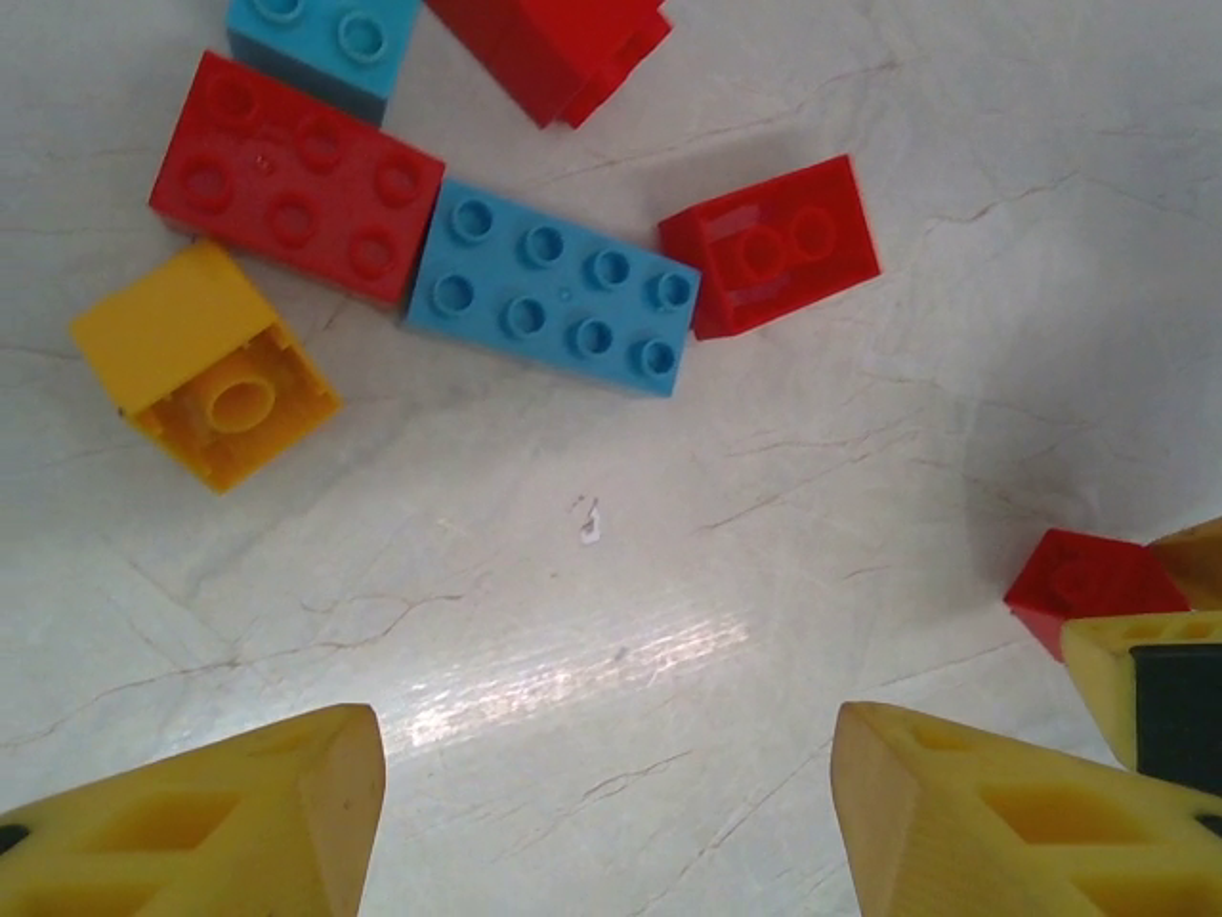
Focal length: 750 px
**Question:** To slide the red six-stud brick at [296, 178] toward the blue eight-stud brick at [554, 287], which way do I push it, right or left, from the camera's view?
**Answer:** right

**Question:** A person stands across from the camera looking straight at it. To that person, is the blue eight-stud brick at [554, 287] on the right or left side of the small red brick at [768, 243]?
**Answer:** right

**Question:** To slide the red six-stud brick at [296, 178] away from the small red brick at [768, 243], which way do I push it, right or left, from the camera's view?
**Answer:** left

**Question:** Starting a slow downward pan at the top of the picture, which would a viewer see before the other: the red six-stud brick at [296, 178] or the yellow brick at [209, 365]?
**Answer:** the red six-stud brick

